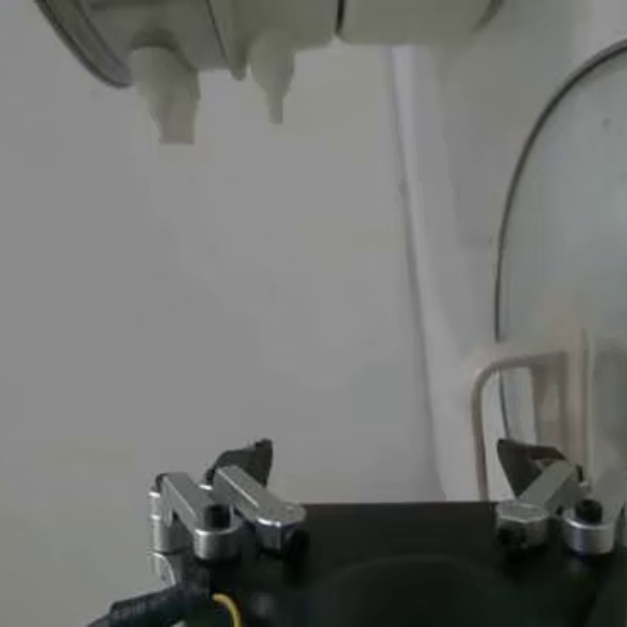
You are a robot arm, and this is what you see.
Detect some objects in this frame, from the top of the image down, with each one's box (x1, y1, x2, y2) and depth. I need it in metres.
white plastic nozzle: [249, 31, 295, 124]; 0.276 m
white plastic nozzle: [129, 46, 199, 145]; 0.284 m

